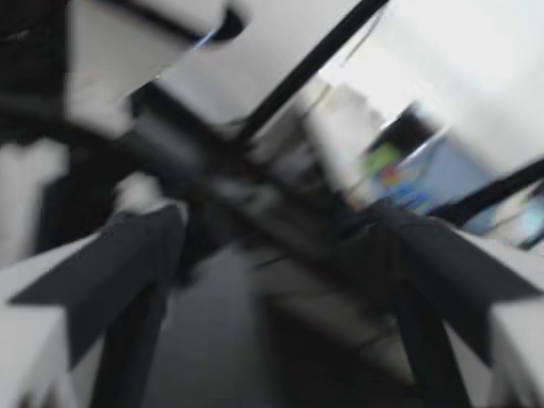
The range from the camera to pixel column 296, row 28 is 0.973 metres.
Pixel column 460, row 20 sits 1.362 metres from the camera.
Seen from the camera, pixel column 349, row 329 lies at a depth of 0.679 metres.
Checking pixel column 395, row 47 against pixel column 260, row 76, the one with less depth is pixel column 260, row 76.
